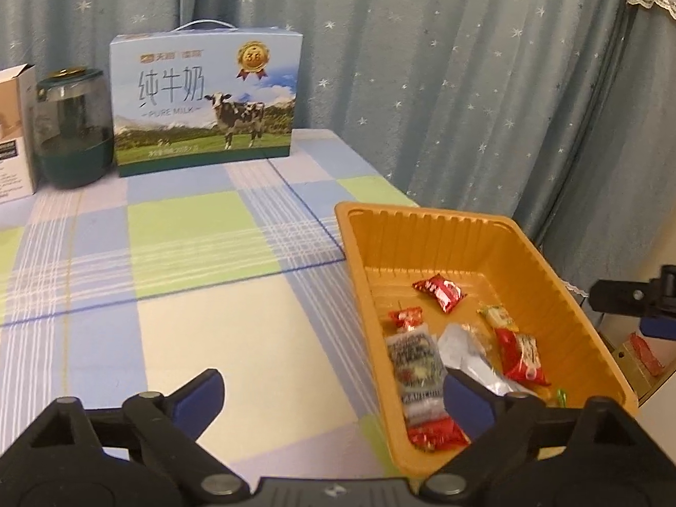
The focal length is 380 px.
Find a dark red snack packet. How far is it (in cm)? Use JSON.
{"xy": [445, 291], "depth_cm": 37.3}
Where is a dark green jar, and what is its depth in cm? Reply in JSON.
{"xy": [74, 119], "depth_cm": 39.3}
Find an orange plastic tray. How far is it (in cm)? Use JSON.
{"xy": [394, 247], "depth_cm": 39.9}
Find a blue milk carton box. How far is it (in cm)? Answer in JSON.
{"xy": [211, 96], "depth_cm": 47.5}
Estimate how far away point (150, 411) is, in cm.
8.4
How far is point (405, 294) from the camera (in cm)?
38.2
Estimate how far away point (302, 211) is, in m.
0.469
